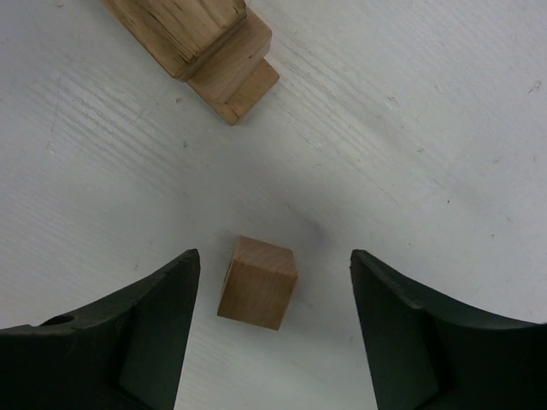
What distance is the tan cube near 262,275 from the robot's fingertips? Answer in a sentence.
The tan cube near 262,275 is located 13 millimetres from the end effector's fingertips.
